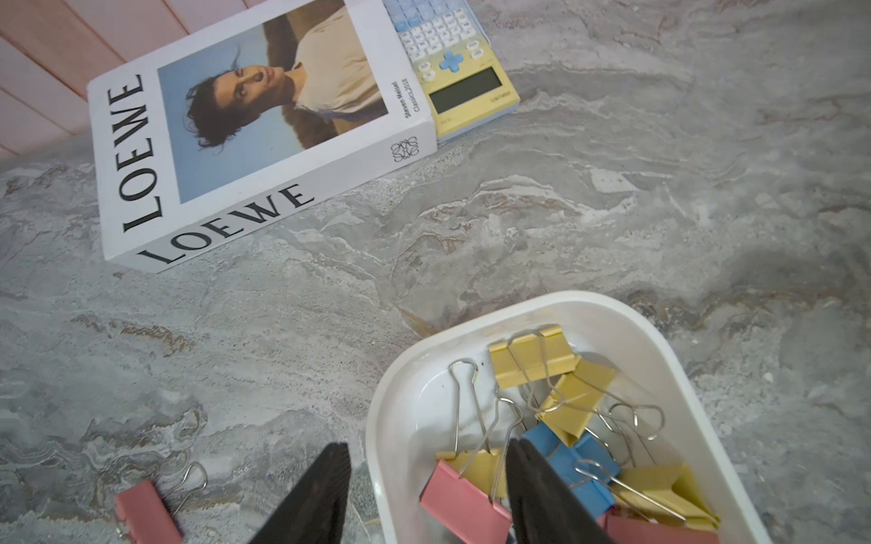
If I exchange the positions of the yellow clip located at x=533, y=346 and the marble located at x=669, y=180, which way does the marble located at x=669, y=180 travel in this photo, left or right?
left
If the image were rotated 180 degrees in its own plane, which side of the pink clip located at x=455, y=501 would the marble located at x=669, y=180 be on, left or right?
left
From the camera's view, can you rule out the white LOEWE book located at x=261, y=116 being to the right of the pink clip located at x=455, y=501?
yes
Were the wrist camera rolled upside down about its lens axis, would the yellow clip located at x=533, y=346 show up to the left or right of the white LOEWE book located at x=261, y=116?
left
